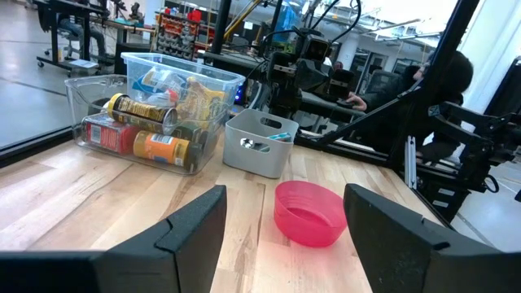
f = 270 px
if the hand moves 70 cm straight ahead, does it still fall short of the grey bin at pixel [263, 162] No
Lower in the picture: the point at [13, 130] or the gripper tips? The gripper tips
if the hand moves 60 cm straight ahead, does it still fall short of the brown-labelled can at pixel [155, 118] No
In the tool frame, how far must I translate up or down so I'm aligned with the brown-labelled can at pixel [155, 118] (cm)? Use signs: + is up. -4.8
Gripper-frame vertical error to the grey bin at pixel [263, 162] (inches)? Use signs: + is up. -5.8
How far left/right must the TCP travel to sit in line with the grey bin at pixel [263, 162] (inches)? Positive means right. -0.4
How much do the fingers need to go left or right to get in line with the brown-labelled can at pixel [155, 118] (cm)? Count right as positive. -19.4
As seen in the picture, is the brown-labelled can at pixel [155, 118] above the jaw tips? Yes
